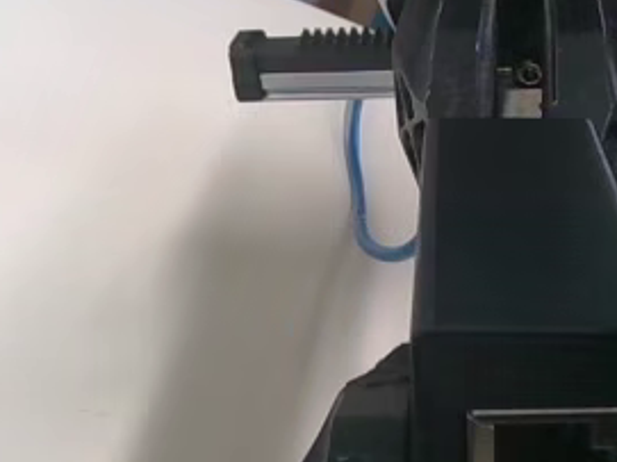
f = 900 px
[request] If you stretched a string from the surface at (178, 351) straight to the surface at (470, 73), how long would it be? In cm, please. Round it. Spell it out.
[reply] Seventeen centimetres
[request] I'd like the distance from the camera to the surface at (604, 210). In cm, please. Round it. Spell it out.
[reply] Eight centimetres
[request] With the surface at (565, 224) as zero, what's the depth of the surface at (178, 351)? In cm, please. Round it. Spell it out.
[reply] Nineteen centimetres
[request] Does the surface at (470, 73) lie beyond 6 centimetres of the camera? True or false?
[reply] True
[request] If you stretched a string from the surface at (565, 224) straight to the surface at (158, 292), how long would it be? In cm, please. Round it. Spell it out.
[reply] Twenty-two centimetres
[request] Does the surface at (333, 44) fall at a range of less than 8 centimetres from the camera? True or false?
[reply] False
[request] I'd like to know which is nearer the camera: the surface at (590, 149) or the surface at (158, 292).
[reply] The surface at (590, 149)
